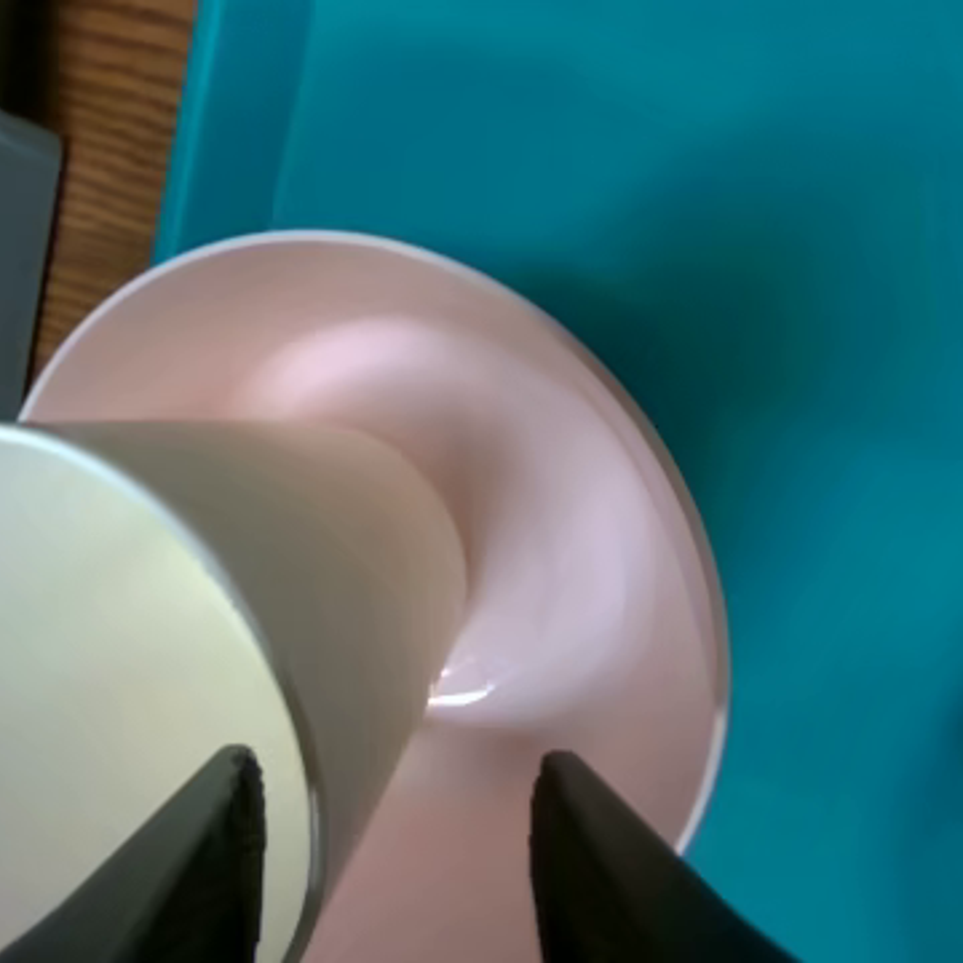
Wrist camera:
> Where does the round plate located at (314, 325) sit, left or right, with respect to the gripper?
Confirmed: left.
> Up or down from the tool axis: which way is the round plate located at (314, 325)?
The gripper should go up.
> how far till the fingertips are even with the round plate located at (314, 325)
Approximately 7.4 centimetres.
